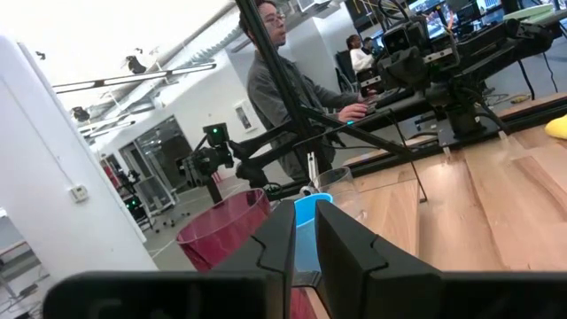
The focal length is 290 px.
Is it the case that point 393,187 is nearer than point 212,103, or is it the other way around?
point 393,187

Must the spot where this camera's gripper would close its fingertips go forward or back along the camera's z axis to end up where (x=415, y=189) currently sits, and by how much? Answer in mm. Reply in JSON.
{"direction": "forward", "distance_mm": 363}

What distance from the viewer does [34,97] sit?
241.3cm

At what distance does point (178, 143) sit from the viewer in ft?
17.443

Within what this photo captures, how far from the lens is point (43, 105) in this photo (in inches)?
97.19

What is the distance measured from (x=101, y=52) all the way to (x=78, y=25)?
73.4 cm

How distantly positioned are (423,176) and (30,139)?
2.882 metres

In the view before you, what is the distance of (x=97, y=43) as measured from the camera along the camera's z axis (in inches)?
155.29

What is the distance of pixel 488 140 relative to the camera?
0.620 meters

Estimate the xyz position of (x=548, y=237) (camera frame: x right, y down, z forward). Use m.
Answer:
(0.305, 0.087, 0.323)

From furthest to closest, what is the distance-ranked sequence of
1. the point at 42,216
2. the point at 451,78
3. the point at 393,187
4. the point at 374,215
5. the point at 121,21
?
the point at 121,21 > the point at 42,216 > the point at 451,78 > the point at 393,187 > the point at 374,215

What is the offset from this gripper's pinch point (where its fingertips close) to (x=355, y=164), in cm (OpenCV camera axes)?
(21.0, -1.0, 73.8)

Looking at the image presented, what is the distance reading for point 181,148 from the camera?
532.3cm

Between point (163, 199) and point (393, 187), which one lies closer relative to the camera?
point (393, 187)

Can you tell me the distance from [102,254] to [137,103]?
340.6 centimetres

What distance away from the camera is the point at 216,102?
211.88 inches

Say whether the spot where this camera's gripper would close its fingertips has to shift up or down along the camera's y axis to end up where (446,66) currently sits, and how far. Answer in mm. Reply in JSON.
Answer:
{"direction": "up", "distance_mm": 194}

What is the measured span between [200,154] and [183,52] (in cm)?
498.9

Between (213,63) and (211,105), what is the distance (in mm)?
765

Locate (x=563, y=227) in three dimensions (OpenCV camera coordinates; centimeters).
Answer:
(32.6, 7.6, 32.9)

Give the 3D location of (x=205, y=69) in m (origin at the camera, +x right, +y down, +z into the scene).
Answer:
(-1.390, -1.704, 5.313)

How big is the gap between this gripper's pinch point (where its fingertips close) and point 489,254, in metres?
0.342

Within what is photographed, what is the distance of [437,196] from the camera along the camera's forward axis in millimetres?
509

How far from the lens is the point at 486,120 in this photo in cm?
66.0

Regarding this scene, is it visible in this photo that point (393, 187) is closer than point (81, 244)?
Yes

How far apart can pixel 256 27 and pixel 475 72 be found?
1.731ft

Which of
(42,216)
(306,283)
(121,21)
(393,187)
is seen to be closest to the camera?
(306,283)
